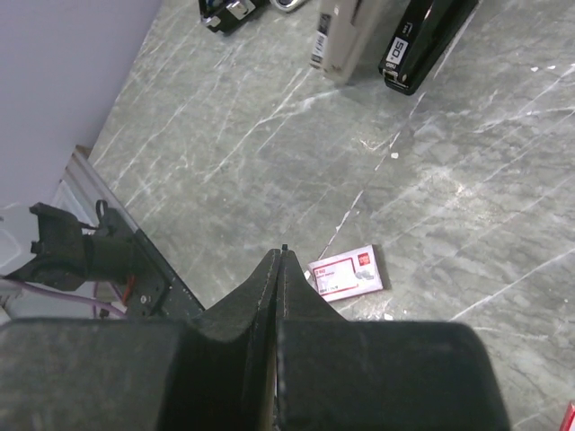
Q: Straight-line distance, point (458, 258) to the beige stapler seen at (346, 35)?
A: 0.211 m
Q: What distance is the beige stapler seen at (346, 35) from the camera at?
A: 0.308 m
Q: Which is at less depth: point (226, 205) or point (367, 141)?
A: Point (367, 141)
